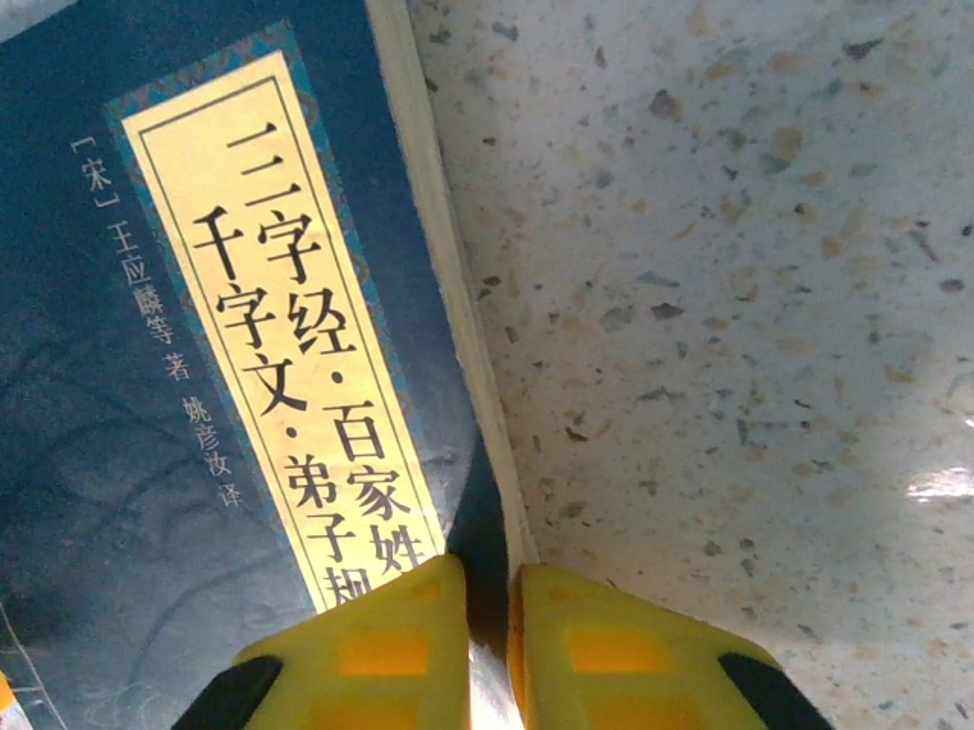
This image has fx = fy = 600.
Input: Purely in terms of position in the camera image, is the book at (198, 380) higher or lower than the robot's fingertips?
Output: higher
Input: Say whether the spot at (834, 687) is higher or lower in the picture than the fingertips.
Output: lower
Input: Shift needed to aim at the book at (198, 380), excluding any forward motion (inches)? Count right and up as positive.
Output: (-1.9, +1.2)
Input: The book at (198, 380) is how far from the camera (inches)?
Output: 3.7
